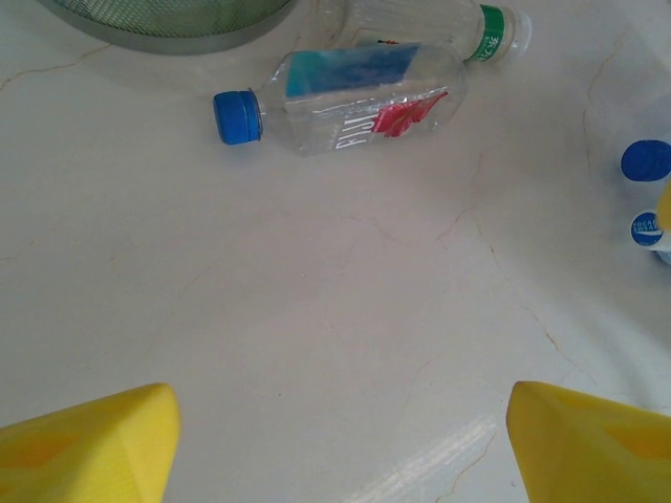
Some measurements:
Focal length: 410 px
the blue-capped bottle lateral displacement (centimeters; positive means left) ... -1.0
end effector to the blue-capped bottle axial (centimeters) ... 19.1
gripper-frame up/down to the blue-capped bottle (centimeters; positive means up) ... 4.7
